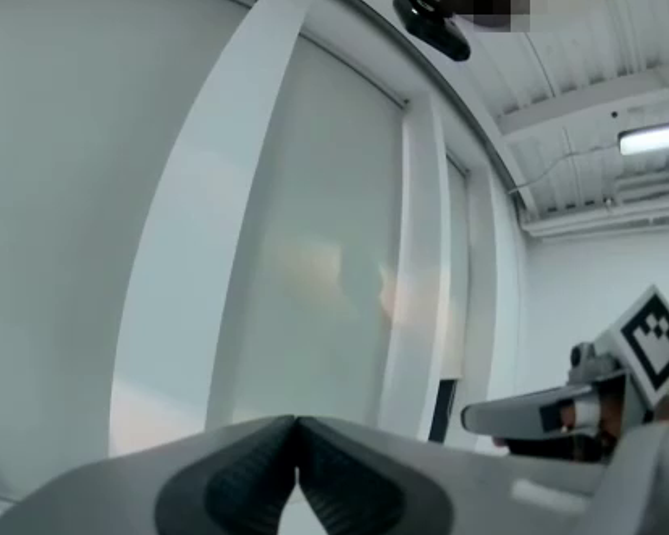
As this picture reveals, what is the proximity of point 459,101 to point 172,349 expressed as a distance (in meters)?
2.264

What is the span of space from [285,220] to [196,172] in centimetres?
36.0

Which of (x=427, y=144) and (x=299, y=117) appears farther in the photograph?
(x=427, y=144)

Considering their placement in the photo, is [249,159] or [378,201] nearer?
[249,159]

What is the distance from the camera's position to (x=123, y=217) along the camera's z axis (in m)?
0.479

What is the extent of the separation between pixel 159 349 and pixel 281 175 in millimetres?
673

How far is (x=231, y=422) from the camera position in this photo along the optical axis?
593 millimetres

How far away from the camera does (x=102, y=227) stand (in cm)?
44.1

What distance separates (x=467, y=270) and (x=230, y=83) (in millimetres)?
1813

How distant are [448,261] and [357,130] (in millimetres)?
746

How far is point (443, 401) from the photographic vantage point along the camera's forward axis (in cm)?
157.0

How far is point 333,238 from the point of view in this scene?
937 millimetres

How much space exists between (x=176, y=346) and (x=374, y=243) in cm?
88.0

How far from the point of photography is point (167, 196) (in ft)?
1.407

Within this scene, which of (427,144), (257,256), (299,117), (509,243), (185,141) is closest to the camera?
(185,141)

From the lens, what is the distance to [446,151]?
180.1cm

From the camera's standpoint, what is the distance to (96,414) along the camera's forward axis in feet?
1.161

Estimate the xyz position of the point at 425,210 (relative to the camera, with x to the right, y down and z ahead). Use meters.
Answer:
(0.449, -0.280, 1.192)

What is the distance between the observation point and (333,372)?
2.836 ft

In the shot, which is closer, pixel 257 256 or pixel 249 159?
pixel 249 159

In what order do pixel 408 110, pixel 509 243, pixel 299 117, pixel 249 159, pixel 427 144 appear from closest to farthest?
1. pixel 249 159
2. pixel 299 117
3. pixel 427 144
4. pixel 408 110
5. pixel 509 243

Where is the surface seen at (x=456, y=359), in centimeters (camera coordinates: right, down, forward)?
(84.1, 59.7, 153.0)

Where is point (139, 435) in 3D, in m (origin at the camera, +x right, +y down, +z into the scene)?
(-0.381, 0.335, 0.319)
